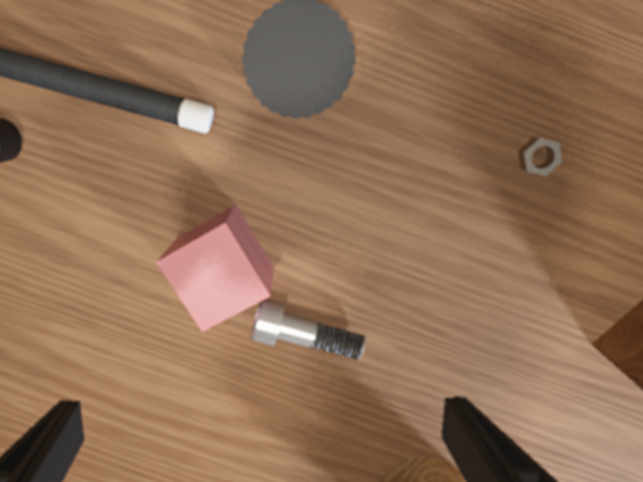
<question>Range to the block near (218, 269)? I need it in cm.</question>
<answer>19.7 cm</answer>
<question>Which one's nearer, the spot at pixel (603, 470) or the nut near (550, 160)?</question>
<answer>the nut near (550, 160)</answer>
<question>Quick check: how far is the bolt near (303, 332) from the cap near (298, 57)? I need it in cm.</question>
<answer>10.6 cm</answer>
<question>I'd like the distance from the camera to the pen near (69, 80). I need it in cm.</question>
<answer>19.9 cm</answer>
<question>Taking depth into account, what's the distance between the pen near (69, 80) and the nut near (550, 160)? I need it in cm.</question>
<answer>18.4 cm</answer>
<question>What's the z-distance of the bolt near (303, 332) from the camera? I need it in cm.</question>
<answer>22.5 cm</answer>
